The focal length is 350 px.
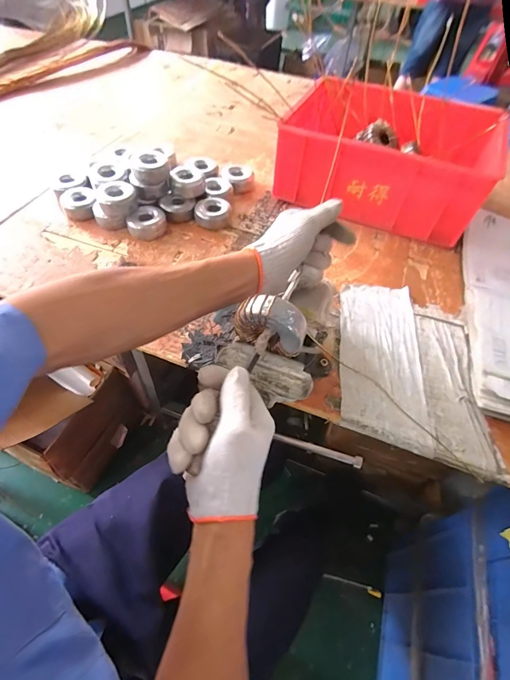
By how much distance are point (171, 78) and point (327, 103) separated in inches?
24.38

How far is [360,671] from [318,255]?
1.03 metres

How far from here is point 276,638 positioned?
1.638 ft

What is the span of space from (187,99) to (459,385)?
3.540ft

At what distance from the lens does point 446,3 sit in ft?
6.15

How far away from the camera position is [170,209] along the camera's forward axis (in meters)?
0.71

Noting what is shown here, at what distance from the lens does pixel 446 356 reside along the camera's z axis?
0.56m

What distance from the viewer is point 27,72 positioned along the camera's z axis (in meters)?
1.19

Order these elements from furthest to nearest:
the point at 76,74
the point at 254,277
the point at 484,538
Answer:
1. the point at 76,74
2. the point at 484,538
3. the point at 254,277

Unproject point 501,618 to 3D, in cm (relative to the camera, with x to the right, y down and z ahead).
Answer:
(38.9, 44.2, 54.7)

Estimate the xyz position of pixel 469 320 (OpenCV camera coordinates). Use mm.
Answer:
(331, -27, 571)

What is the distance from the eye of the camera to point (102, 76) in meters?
1.17

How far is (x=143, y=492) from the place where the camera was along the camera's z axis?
50.2 centimetres

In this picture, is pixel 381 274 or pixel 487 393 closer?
pixel 487 393

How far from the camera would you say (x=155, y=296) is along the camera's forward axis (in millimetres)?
350

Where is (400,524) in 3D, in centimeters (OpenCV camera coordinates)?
(43.5, 56.0, 104.6)

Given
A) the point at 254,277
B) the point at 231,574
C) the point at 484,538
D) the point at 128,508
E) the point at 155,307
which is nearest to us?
the point at 231,574

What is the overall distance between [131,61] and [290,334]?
140.7 cm

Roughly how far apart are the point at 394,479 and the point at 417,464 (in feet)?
0.51

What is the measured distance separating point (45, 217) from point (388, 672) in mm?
1339

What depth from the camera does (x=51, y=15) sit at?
172.9 centimetres

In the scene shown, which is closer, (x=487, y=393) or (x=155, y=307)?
(x=155, y=307)

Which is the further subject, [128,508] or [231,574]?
[128,508]
